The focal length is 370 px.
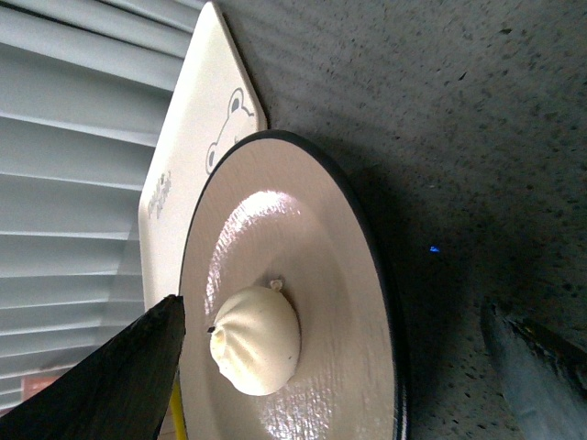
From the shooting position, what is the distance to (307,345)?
0.636 ft

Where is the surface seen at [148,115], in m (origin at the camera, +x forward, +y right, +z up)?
(0.579, -0.232, 0.173)

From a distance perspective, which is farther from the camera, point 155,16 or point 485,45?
point 155,16

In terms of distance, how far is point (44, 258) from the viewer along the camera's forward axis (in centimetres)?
77.0

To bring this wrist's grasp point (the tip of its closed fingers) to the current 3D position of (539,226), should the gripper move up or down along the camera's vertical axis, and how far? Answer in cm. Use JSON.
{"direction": "up", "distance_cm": 2.2}

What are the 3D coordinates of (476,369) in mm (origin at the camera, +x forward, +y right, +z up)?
(140, 71, -56)

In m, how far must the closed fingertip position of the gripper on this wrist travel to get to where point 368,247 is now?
0.034

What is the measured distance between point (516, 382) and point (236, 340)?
130 millimetres

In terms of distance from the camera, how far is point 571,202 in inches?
4.65

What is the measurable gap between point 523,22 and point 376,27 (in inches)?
3.27

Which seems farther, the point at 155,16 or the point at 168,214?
the point at 168,214

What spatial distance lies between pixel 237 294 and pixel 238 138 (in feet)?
0.590

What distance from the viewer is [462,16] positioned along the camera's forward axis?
15.6 cm

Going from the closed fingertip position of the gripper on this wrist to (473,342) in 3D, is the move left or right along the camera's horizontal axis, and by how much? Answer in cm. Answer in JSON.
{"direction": "right", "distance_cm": 6.3}

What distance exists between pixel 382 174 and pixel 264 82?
168 millimetres

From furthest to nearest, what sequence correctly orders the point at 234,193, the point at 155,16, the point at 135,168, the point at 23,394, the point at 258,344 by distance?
the point at 23,394, the point at 135,168, the point at 155,16, the point at 234,193, the point at 258,344

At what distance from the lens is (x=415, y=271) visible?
0.548ft

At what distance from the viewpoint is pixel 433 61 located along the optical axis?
0.167m

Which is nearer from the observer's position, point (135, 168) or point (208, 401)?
point (208, 401)

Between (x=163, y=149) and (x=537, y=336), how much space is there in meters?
0.559

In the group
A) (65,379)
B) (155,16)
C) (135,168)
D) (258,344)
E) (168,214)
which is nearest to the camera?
(65,379)

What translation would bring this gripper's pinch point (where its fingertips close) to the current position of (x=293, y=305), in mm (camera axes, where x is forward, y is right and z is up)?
(105, -8, -23)

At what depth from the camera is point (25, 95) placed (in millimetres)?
493

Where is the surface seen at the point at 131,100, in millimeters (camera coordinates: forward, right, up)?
(562, -251, 192)

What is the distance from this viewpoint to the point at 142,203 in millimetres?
644

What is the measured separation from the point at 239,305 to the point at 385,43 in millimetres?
159

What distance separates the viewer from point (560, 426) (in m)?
0.073
